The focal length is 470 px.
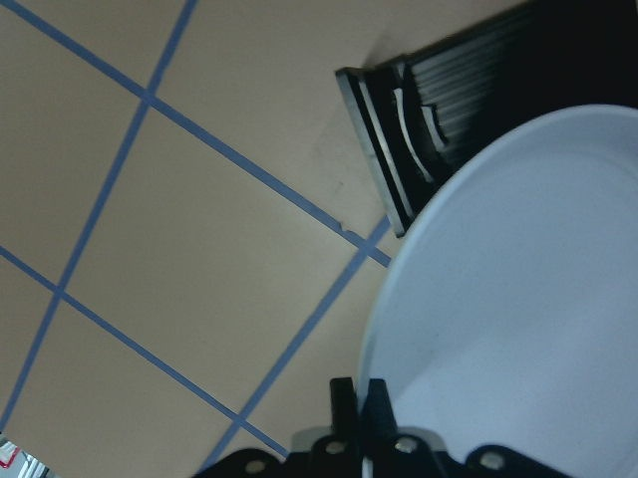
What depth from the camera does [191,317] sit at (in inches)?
18.64

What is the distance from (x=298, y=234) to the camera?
41.4 cm

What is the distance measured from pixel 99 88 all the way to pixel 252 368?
303mm

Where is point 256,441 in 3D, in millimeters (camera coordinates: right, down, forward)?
(-76, 221, 504)

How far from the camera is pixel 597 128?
175 mm

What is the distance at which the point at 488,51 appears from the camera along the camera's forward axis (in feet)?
1.087

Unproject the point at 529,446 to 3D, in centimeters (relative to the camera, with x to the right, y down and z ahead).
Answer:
(9.4, 9.8, 21.7)

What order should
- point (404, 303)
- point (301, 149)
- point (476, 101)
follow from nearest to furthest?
1. point (404, 303)
2. point (476, 101)
3. point (301, 149)

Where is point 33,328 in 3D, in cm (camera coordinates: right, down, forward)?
(-33.5, 10.3, 52.9)

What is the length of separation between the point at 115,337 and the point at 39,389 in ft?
0.497

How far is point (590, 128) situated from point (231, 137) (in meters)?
0.294

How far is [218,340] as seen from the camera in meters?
0.475

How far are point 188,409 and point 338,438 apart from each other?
17.46 inches

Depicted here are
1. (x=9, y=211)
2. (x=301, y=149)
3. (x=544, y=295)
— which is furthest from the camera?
(x=9, y=211)

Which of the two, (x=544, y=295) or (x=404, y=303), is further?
(x=544, y=295)

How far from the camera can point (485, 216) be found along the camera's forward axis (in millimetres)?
179

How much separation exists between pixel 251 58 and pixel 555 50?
8.93 inches

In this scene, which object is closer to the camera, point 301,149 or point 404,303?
point 404,303

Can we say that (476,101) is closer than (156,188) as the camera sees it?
Yes

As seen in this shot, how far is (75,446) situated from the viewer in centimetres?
58.1

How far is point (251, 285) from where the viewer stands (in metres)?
0.443

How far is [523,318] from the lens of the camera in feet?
0.673

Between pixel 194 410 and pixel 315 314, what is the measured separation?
19.2 cm
